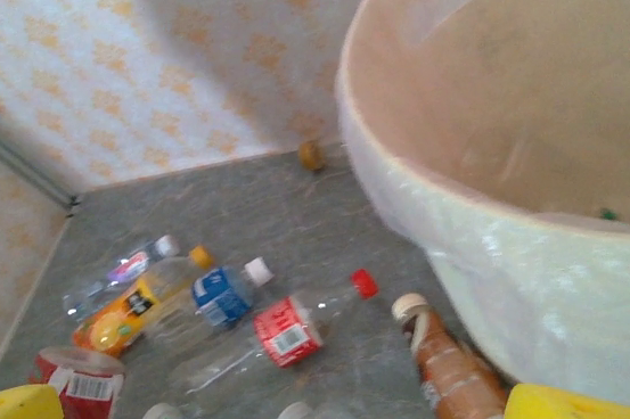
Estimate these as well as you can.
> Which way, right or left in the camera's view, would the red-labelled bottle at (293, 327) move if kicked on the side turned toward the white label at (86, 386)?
Right
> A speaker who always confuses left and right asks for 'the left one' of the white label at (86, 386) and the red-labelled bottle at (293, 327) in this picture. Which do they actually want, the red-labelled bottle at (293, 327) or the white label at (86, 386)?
The red-labelled bottle
